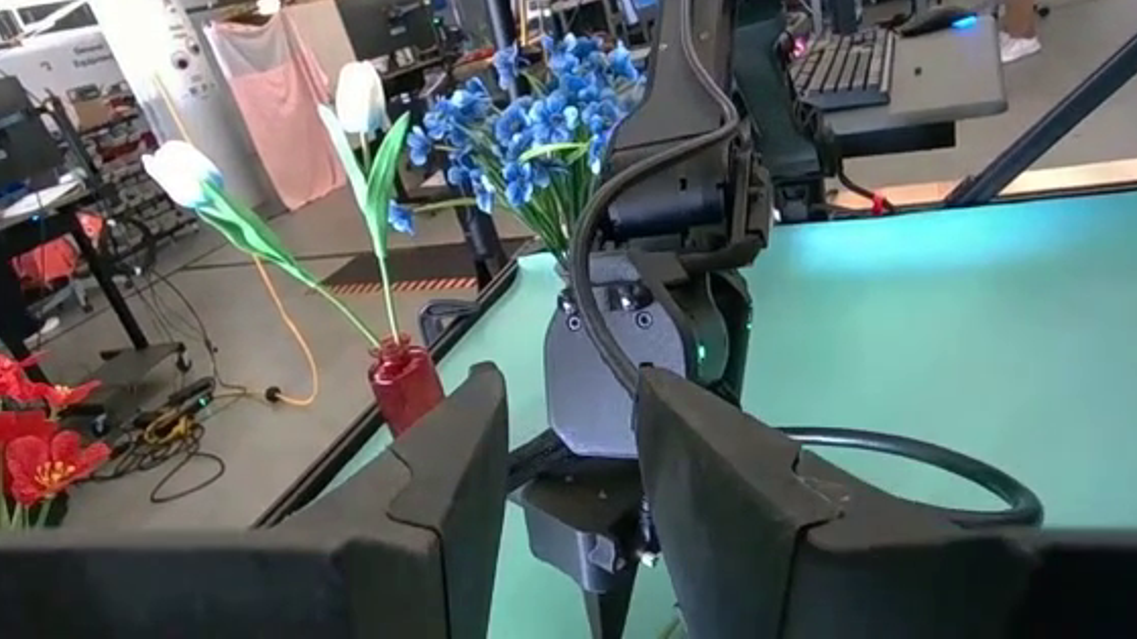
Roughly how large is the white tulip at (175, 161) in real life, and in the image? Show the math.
Real span ≈ 3.6 cm
Edge pixels: (161, 146), (202, 191)
Span in the image = √((202 − 161)² + (191 − 146)²) = 61 px
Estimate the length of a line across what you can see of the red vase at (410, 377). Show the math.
Real span ≈ 5.0 cm
Edge pixels: (375, 395), (433, 366)
Span in the image = √((433 − 375)² + (395 − 366)²) = 65 px
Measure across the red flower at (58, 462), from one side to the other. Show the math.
Real span ≈ 1.9 cm
Edge pixels: (55, 435), (61, 489)
Span in the image = √((61 − 55)² + (489 − 435)²) = 54 px
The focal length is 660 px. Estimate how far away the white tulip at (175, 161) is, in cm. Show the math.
Depth = focal length × real span / span in the image = 660 × 3.6 / 61 = 39.0 cm
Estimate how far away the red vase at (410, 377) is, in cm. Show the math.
Depth = focal length × real span / span in the image = 660 × 5.0 / 65 = 50.8 cm
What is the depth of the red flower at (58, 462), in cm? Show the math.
Depth = focal length × real span / span in the image = 660 × 1.9 / 54 = 23.2 cm
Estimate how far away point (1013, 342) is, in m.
0.50
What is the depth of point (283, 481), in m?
2.18
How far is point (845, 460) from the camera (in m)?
0.45
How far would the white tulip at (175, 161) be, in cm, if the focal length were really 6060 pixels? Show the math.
Depth = focal length × real span / span in the image = 6060 × 3.6 / 61 = 357.6 cm
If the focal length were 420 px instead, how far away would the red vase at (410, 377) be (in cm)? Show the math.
Depth = focal length × real span / span in the image = 420 × 5.0 / 65 = 32.3 cm
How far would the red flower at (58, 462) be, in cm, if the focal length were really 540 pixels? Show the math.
Depth = focal length × real span / span in the image = 540 × 1.9 / 54 = 19.0 cm
